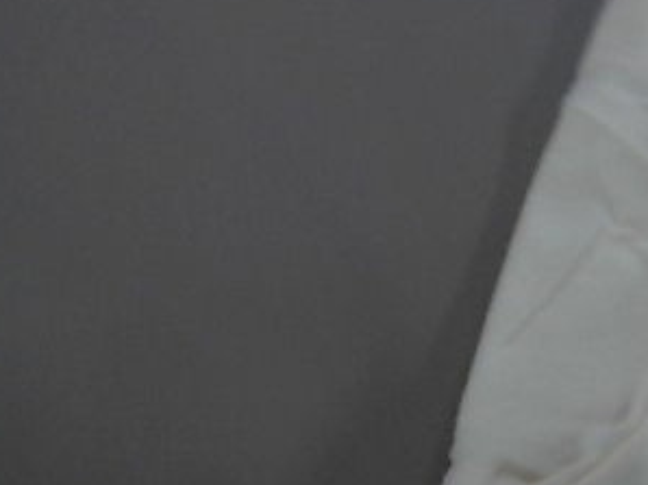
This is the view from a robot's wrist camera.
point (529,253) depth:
8.5 in.
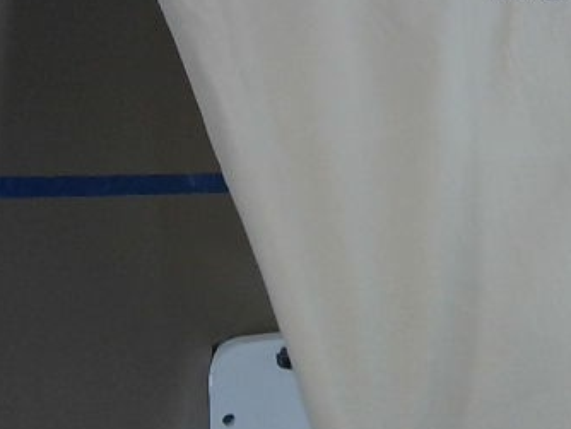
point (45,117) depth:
14.8 in.
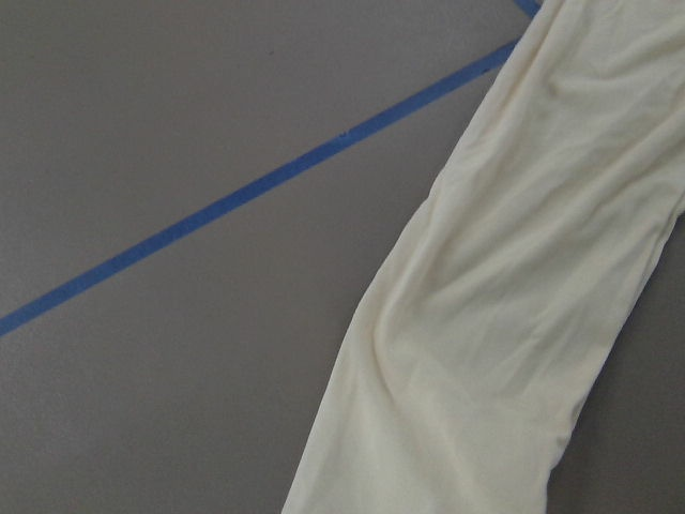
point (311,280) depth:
9.8 in.
